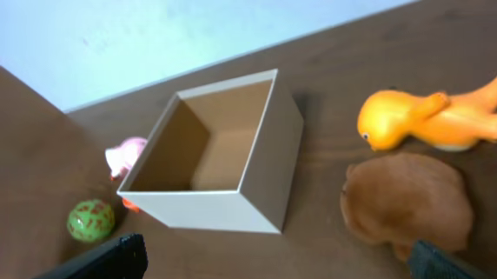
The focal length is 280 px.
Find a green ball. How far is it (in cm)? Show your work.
Position in the image: (91, 215)
Endpoints: (84, 201), (97, 240)
Apparent size = √((97 - 84)² + (240 - 201)²) = 41 px
Real size ≈ 6.6 cm
Depth = focal length · real size / apparent size = 280 · 6.6 / 41 = 45.1 cm
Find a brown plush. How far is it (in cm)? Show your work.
Position in the image: (404, 203)
Endpoints: (343, 218), (465, 195)
Apparent size = √((465 - 343)² + (218 - 195)²) = 124 px
Real size ≈ 9.9 cm
Depth = focal length · real size / apparent size = 280 · 9.9 / 124 = 22.4 cm
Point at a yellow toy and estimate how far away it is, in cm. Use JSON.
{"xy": [450, 121], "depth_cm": 27.3}
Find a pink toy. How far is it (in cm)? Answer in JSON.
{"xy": [122, 155], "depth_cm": 52.3}
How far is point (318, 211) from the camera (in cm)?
33.3
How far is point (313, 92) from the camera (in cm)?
46.7
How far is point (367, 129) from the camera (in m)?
0.324
